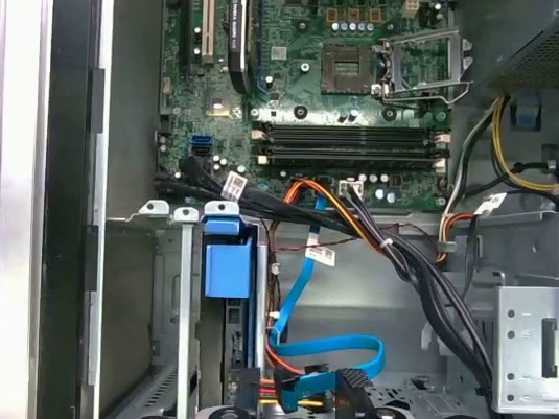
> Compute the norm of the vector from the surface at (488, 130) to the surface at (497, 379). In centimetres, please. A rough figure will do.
roughly 23 cm
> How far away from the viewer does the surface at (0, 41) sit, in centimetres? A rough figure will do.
The depth is 39 cm.
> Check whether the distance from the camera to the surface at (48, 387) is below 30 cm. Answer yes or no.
Yes.
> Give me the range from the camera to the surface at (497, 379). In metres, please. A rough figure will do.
Roughly 0.20 m.
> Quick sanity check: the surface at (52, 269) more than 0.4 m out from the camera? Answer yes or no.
No.
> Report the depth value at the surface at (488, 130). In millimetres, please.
Approximately 356 mm.
